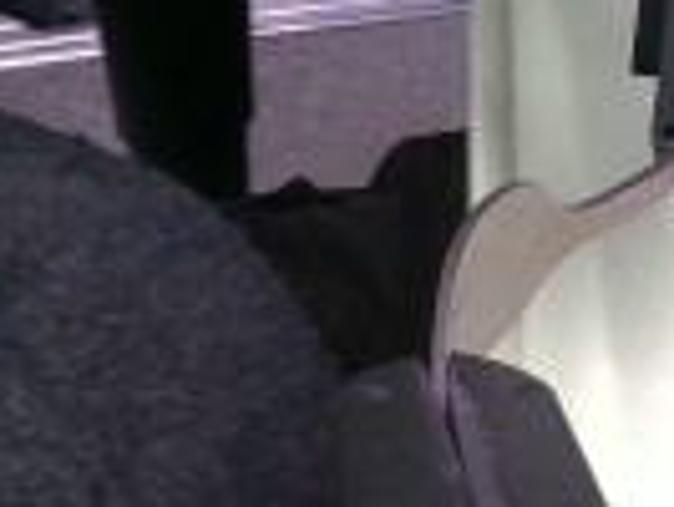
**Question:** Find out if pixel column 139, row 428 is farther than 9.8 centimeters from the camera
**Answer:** Yes.

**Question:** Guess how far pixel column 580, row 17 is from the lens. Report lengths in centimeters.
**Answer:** Around 28.7 centimeters.

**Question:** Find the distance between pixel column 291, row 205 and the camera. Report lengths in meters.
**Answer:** Around 0.381 meters.

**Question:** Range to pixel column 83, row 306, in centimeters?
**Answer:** Around 25.3 centimeters.

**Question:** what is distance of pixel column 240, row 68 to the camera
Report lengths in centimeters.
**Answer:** Around 48.7 centimeters.

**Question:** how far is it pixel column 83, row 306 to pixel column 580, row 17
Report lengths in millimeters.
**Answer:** Around 143 millimeters.

